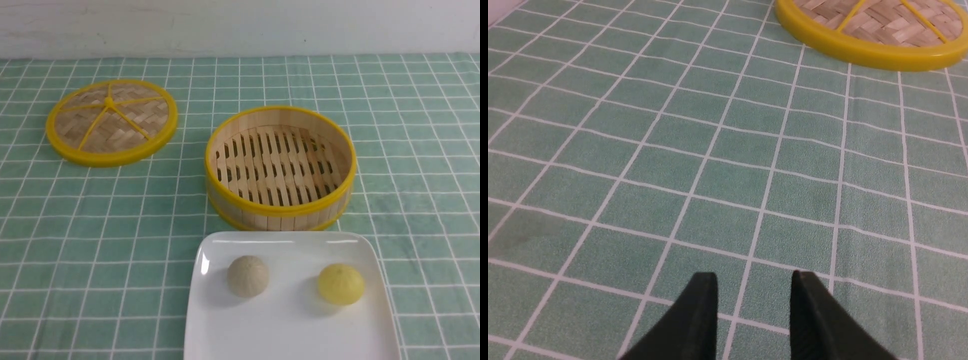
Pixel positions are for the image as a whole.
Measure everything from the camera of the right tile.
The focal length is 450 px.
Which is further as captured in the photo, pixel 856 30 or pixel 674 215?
pixel 856 30

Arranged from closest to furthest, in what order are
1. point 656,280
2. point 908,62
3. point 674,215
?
point 656,280, point 674,215, point 908,62

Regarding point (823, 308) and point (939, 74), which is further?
point (939, 74)

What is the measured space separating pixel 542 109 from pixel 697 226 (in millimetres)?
163

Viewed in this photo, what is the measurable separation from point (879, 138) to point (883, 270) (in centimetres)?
13.8

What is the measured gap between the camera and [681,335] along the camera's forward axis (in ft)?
0.27

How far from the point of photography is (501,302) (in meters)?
0.23

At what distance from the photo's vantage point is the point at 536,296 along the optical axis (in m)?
0.24

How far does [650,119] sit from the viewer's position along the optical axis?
35.5 cm

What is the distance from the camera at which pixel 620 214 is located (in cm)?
28.1

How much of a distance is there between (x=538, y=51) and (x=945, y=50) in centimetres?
39.4

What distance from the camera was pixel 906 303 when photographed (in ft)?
0.83

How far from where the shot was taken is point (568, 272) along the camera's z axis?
248 mm

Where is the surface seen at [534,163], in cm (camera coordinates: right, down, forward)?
(-13.0, -1.1, 30.7)

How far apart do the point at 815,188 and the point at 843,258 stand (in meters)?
0.06

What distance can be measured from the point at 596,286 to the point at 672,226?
5.7cm

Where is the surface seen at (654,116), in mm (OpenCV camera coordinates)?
(-58, -50, 359)

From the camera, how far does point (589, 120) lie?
1.137 feet

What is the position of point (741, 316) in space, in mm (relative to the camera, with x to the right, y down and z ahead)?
(7, 72, 238)

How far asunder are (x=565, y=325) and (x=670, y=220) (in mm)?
86

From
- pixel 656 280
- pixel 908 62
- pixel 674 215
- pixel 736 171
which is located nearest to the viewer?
pixel 656 280

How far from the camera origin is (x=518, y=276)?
24.3cm

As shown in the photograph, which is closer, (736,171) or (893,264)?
(893,264)
